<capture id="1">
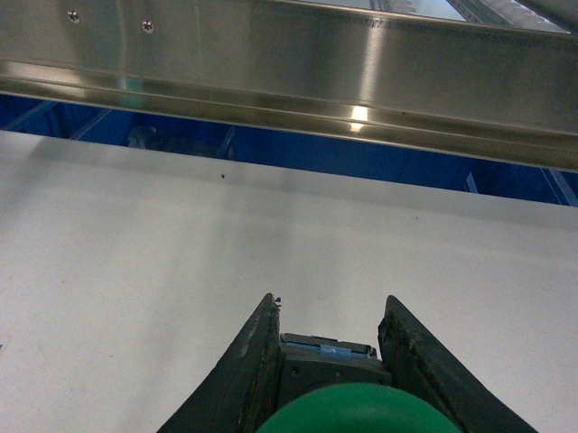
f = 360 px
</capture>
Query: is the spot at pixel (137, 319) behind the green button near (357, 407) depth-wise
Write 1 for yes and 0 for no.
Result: 1
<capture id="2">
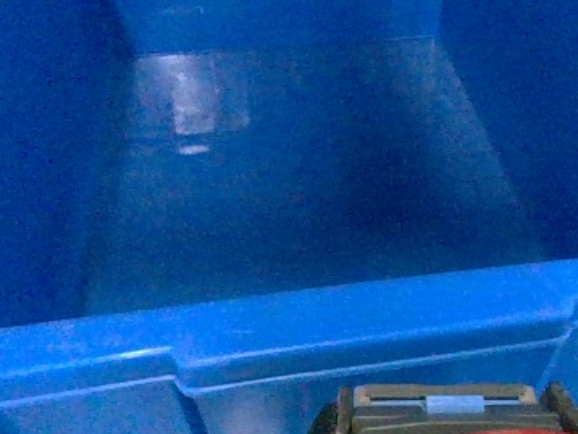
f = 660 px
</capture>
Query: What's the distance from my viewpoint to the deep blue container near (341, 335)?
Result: 18.7 centimetres
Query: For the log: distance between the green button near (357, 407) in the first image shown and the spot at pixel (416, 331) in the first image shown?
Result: 3.1 centimetres
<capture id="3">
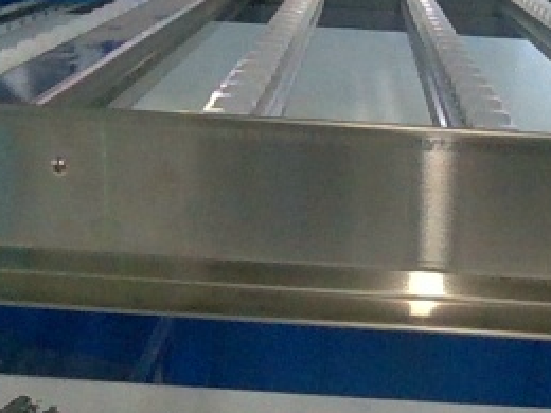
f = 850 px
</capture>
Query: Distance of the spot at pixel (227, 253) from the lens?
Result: 38.7 centimetres
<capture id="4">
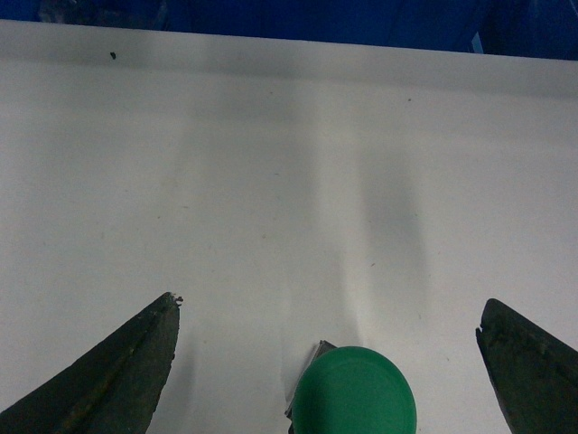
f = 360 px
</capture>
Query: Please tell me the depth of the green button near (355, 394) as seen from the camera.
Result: 10.2 centimetres
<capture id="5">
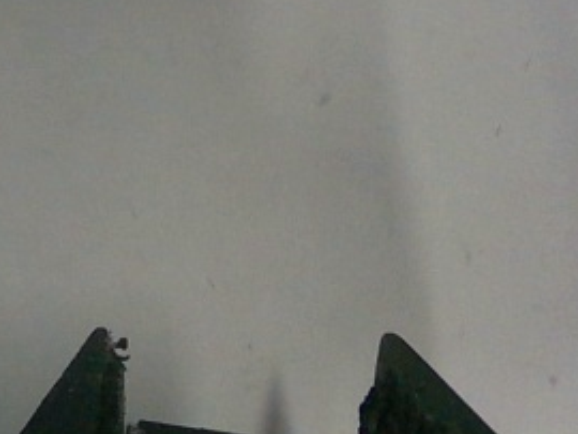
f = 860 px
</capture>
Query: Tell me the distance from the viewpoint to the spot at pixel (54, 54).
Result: 13.7 centimetres
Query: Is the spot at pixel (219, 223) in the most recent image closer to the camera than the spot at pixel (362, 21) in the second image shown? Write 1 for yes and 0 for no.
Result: 1
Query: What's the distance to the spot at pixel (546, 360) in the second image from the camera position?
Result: 22.0 centimetres
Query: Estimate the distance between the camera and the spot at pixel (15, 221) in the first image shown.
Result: 33.0 centimetres
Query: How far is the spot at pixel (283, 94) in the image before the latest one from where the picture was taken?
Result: 24.5 centimetres
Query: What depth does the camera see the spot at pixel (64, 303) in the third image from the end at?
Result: 40.5 centimetres
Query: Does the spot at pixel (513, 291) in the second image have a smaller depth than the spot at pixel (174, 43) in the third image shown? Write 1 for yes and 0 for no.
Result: 1
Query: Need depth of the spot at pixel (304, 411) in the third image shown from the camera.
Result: 45.8 centimetres
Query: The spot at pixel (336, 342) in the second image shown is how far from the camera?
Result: 18.6 centimetres
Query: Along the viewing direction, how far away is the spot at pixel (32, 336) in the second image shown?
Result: 19.7 centimetres
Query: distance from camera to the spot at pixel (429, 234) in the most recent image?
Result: 14.5 centimetres
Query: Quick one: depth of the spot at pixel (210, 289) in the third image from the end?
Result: 40.1 centimetres
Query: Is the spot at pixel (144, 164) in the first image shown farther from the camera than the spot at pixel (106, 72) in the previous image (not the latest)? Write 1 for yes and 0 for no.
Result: 1
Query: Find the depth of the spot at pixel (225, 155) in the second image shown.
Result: 55.0 centimetres
